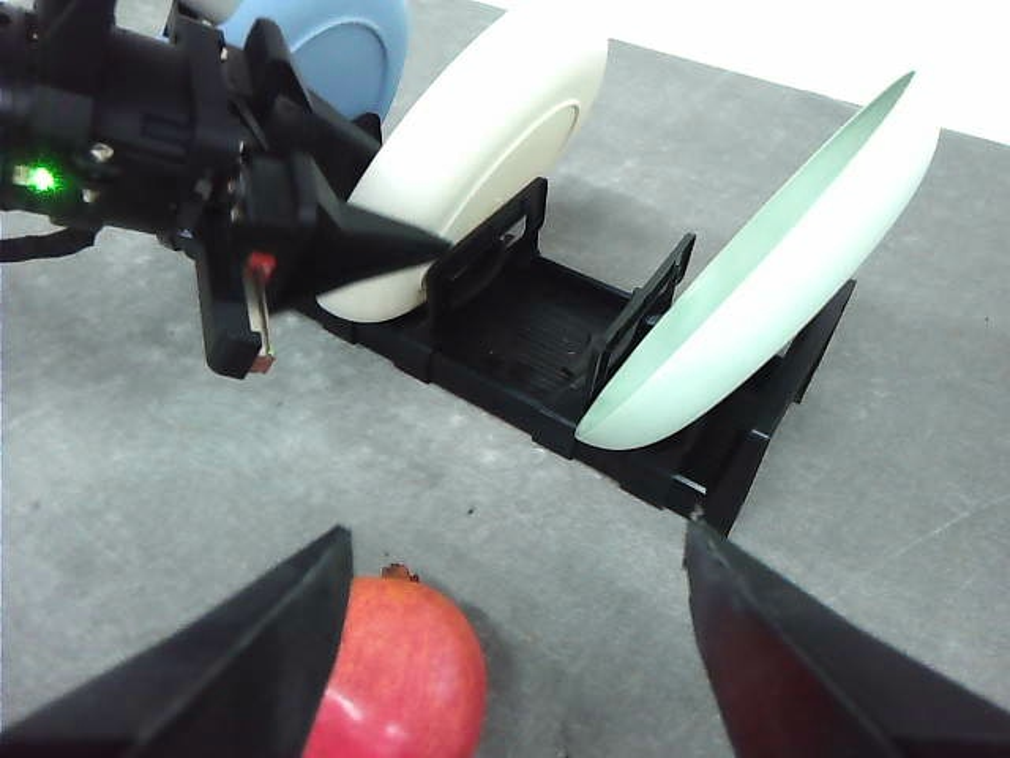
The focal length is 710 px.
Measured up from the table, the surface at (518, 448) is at 0 mm.
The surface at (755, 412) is 75 mm above the table.
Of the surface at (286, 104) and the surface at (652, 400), the surface at (286, 104) is higher.
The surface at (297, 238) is 139 mm above the table.
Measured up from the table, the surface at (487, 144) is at 147 mm.
